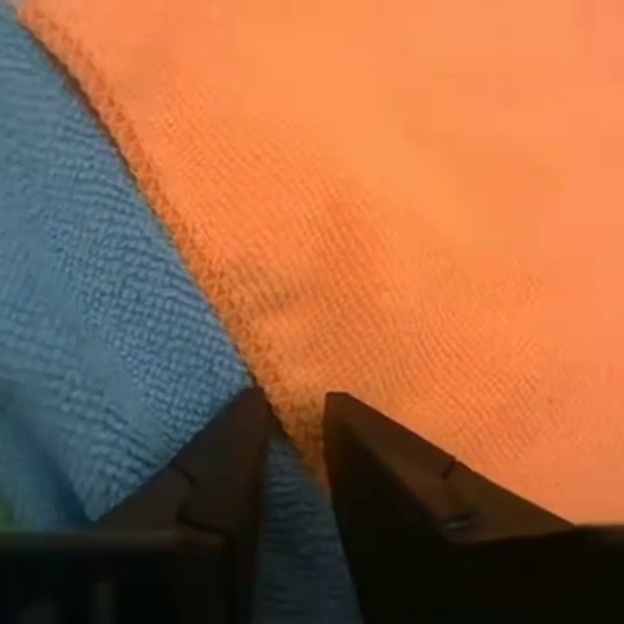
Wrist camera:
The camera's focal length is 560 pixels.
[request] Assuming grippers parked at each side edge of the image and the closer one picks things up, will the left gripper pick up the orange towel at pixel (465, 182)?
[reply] No
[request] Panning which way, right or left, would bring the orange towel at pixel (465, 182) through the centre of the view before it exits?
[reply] Right
